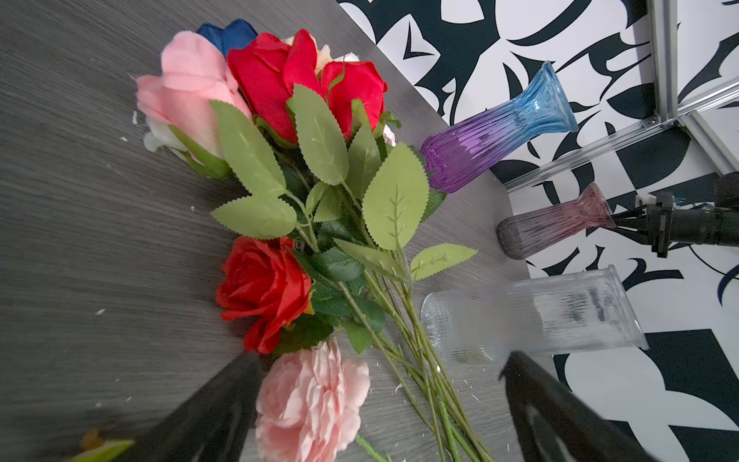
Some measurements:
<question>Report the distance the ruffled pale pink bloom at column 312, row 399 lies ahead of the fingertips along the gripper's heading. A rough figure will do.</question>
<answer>3 cm</answer>
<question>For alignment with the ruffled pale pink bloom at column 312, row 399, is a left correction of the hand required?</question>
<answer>yep</answer>
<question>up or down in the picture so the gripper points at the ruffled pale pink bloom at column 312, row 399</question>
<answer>down</answer>
